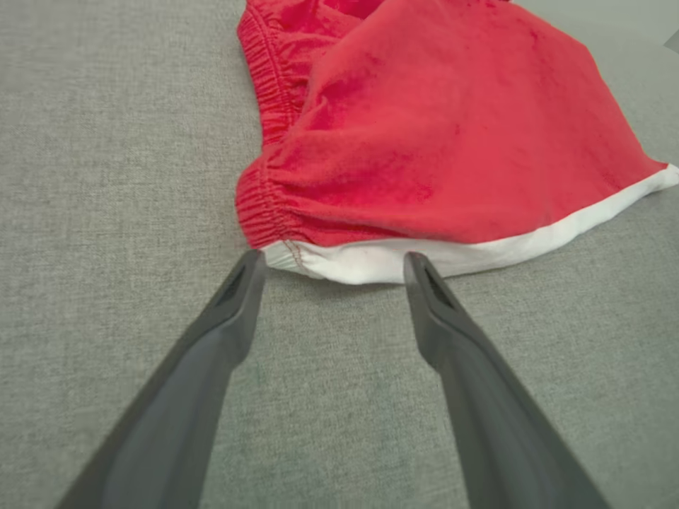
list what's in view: red and white garment, grey fabric surface, gripper fingers
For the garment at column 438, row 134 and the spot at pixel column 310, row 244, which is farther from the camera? garment at column 438, row 134
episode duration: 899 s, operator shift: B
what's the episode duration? 899 s
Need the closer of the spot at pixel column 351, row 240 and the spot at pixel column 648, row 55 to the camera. spot at pixel column 351, row 240
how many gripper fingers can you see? Two gripper fingers are visible.
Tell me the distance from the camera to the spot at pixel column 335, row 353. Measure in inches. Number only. 5.6
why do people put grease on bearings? Grease reduces friction and wear between the moving parts.
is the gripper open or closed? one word Open
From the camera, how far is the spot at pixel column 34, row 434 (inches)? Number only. 4.2
